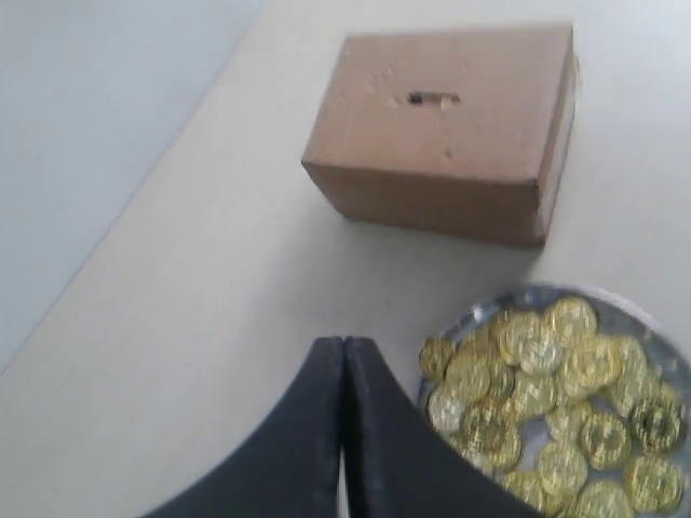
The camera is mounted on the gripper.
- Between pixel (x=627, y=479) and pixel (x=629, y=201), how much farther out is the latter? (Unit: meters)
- About 0.078 metres further away.
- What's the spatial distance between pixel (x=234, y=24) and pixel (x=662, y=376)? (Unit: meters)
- Approximately 0.622 metres.
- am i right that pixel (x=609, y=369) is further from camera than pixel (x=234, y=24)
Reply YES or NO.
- NO
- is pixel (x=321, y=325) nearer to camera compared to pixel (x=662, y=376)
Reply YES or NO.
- NO
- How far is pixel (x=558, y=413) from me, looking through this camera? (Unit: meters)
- Depth: 0.392 metres.
